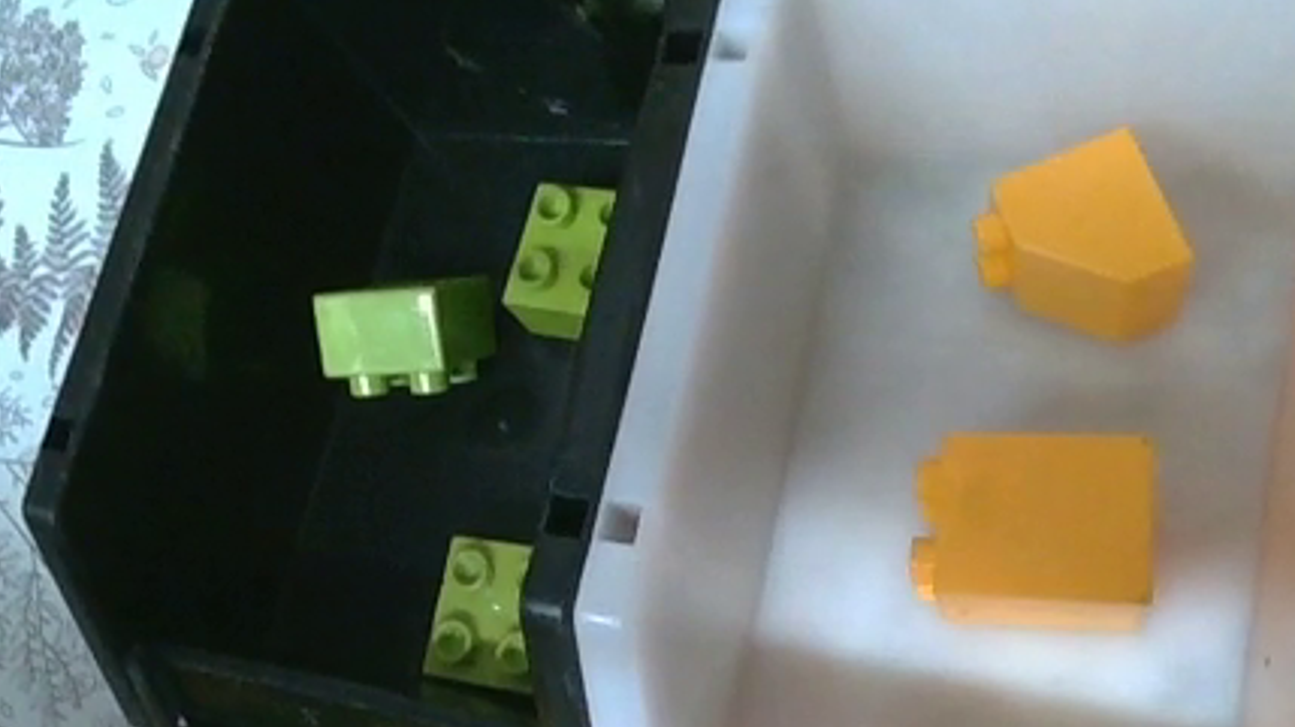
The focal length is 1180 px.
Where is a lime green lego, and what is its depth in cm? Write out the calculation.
Location: (415, 336)
Edge pixels: (322, 350), (493, 330)
Apparent size = √((493 − 322)² + (350 − 330)²) = 172 px
Physical size ≈ 4.1 cm
Distance = focal length × physical size ÷ apparent size = 1180 × 4.1 ÷ 172 = 28.1 cm
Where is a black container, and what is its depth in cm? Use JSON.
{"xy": [387, 67], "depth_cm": 28.7}
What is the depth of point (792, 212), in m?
0.240
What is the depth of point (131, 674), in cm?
25.4
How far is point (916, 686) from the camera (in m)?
0.247
